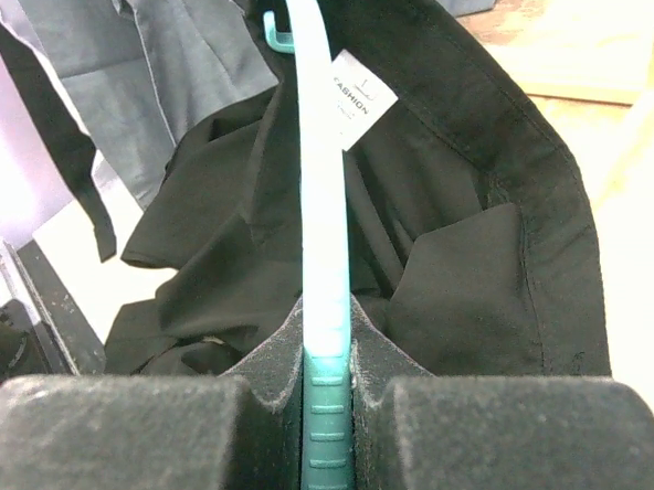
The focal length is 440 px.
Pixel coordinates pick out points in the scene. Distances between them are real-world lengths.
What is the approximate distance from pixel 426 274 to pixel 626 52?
35.4 centimetres

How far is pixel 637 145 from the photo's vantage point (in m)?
0.327

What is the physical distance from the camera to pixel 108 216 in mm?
544

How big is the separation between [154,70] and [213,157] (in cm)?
8.1

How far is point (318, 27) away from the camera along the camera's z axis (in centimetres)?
12.6

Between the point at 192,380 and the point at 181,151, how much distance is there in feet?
1.201

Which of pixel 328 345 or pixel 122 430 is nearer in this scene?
pixel 122 430

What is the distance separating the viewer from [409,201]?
244 millimetres

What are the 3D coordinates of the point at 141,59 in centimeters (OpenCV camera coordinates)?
(-17.1, -17.2, 40.3)

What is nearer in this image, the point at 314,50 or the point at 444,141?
the point at 314,50

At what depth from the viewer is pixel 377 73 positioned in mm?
211

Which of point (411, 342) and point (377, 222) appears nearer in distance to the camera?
point (411, 342)

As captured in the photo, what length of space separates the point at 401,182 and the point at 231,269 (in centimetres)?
14.8

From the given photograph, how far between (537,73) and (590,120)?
2.67 inches

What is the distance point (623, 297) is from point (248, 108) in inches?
12.72

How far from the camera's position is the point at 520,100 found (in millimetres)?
200

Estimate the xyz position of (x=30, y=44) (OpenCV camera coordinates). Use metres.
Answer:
(-0.279, -0.189, 0.412)

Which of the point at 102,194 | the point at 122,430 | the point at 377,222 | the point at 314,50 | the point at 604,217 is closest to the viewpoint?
the point at 122,430

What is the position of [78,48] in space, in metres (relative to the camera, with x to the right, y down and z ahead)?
(-0.214, -0.170, 0.377)

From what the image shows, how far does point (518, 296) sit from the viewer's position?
8.30 inches

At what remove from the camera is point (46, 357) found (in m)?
0.434

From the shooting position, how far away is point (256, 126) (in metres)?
0.379

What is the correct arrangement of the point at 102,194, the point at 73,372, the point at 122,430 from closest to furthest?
the point at 122,430, the point at 73,372, the point at 102,194
